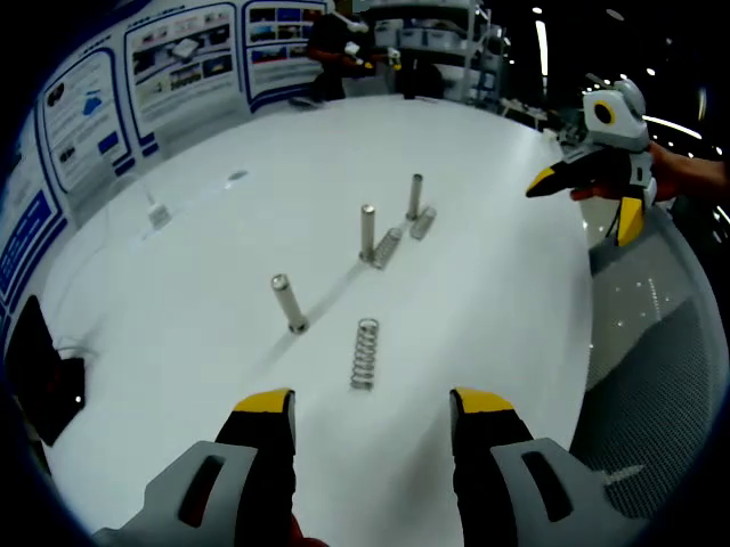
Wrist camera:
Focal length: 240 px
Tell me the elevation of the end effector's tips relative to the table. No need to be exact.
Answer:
4 centimeters
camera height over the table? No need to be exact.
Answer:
17 centimeters
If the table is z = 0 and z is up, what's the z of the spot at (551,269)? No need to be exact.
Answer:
0 centimeters
